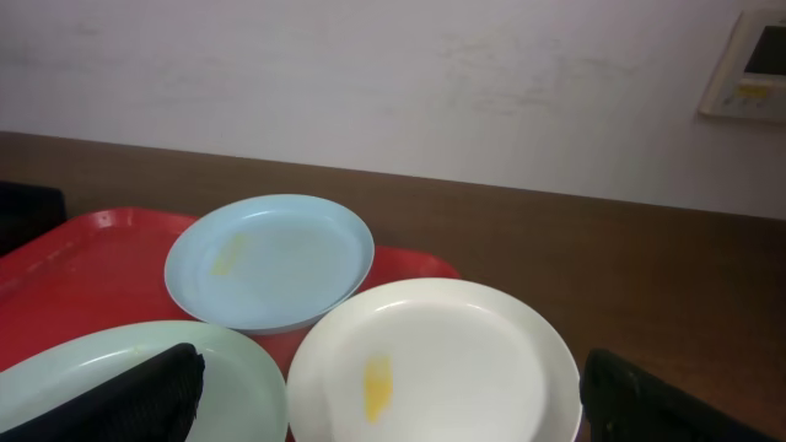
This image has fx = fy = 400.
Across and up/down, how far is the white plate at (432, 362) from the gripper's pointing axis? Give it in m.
right: 0.030 meters, then down: 0.141 meters
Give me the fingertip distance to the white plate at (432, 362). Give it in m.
0.205 meters
